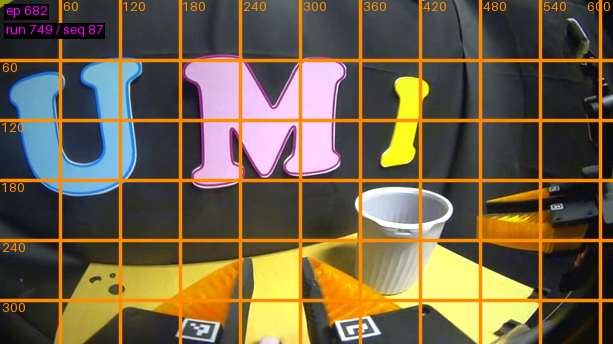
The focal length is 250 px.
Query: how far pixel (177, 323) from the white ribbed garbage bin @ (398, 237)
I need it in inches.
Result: 16
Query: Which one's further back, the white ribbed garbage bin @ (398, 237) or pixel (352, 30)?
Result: pixel (352, 30)
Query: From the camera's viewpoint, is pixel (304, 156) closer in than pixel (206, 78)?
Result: nope
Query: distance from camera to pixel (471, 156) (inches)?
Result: 34
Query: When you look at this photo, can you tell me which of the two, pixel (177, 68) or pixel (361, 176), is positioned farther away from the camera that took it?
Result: pixel (361, 176)
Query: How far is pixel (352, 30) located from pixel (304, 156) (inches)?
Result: 15
